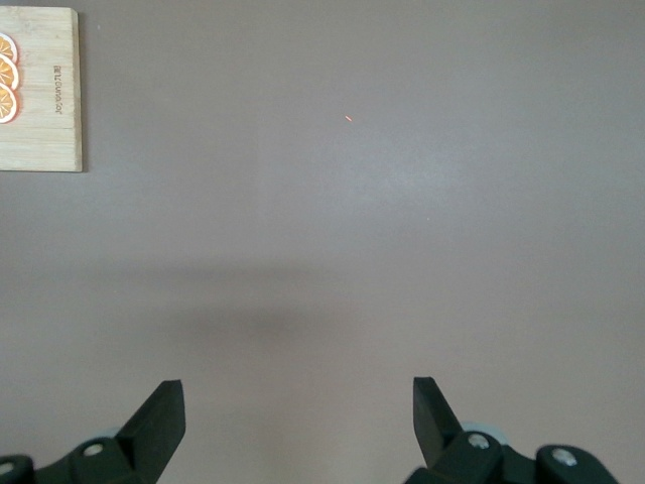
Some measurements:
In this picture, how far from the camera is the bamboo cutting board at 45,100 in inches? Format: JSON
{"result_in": 22.7}
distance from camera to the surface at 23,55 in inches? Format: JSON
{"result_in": 22.5}
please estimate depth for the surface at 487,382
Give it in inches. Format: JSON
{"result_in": 24.3}
